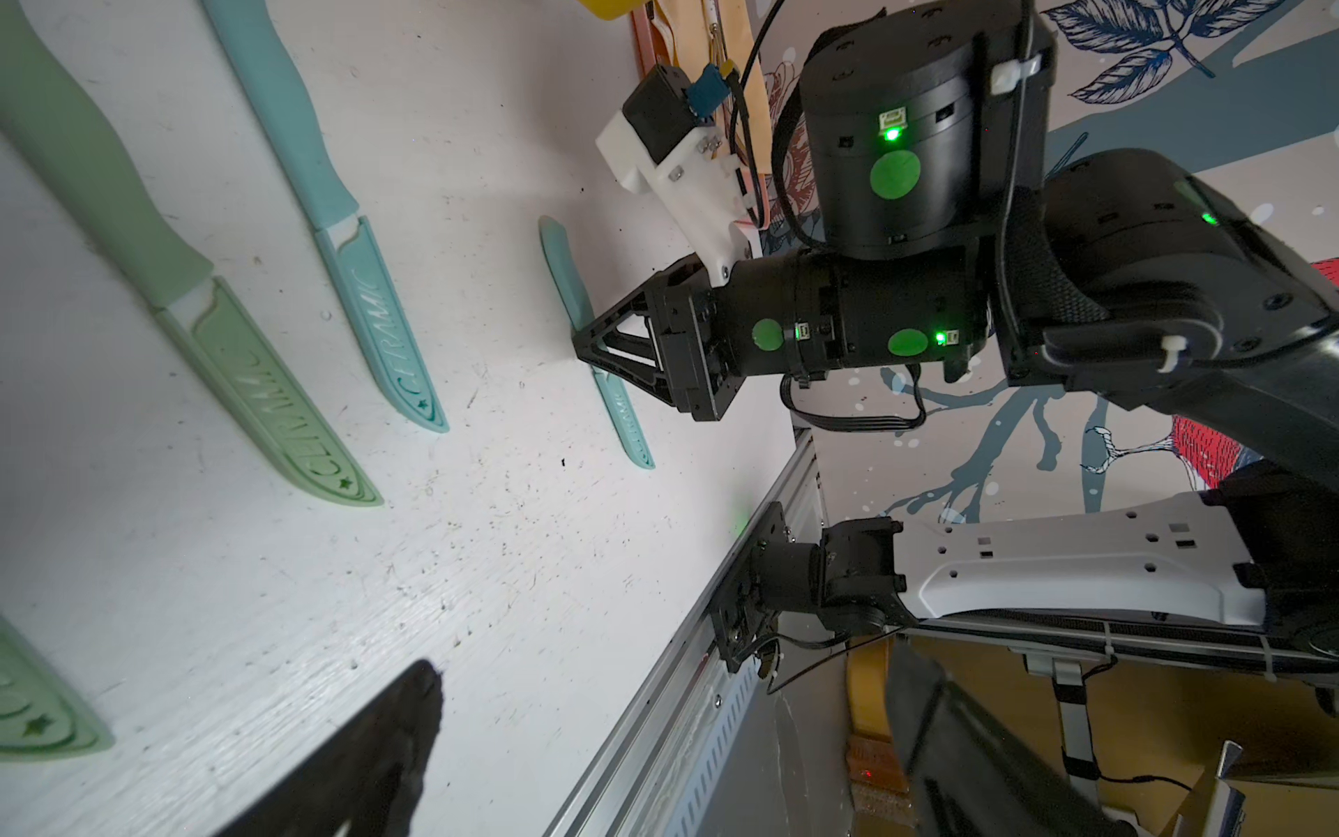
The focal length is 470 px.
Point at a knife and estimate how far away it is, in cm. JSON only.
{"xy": [262, 65], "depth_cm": 16.2}
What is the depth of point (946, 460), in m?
0.679
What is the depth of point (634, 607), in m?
0.321
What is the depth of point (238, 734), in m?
0.144
